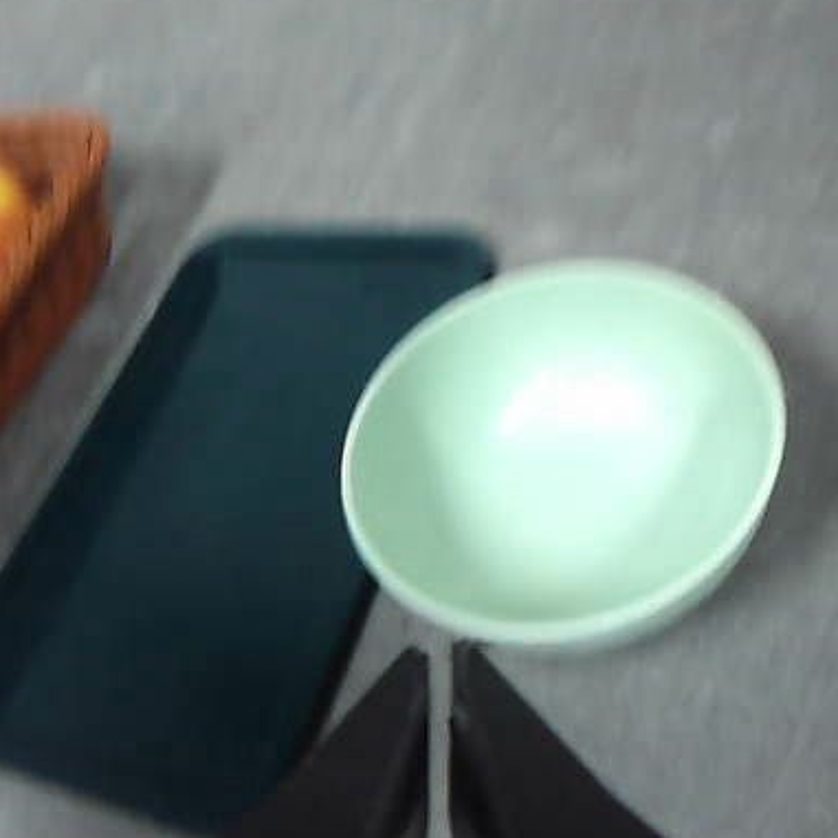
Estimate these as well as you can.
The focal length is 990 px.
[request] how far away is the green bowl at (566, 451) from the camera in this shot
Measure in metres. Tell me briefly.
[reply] The distance between the lens and the green bowl at (566, 451) is 0.369 metres.
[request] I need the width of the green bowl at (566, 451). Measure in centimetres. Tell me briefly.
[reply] The green bowl at (566, 451) is roughly 13.5 centimetres across.
